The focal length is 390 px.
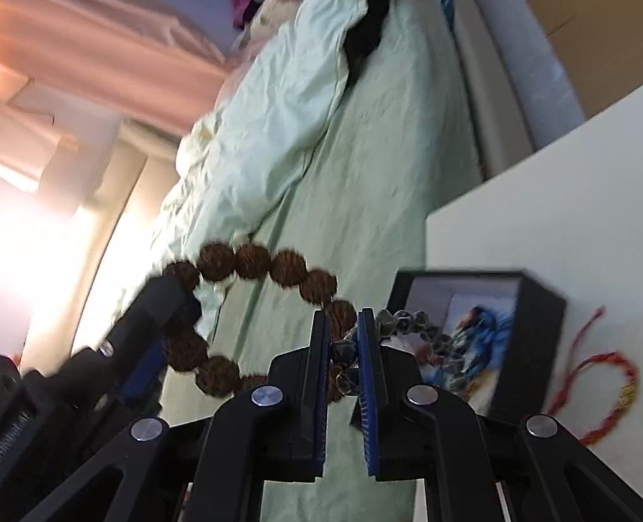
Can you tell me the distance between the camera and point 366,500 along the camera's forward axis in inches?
11.39

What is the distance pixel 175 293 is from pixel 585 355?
21.7cm

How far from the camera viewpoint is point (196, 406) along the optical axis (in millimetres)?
788

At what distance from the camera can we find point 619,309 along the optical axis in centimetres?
17.1

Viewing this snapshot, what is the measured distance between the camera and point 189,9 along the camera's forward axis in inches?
77.09

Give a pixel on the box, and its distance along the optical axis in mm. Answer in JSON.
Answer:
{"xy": [528, 349], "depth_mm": 183}

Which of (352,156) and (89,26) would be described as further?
(89,26)

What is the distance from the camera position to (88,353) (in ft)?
0.409

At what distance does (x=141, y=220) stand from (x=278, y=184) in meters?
1.775

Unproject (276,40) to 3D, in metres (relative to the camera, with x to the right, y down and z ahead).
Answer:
(-0.159, -0.743, 1.161)

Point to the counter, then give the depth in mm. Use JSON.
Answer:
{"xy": [623, 173], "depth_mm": 189}

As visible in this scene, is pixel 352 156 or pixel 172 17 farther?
pixel 172 17

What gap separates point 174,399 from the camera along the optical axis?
39.07 inches

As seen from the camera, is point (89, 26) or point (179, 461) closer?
point (179, 461)

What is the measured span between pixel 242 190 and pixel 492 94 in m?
0.540

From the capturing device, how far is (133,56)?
1765 mm

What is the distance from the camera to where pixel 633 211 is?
0.177m

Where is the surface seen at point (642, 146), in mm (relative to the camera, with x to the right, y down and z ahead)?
(205, -68, 177)

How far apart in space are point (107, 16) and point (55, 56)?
0.614 meters

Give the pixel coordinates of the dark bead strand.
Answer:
(412, 324)
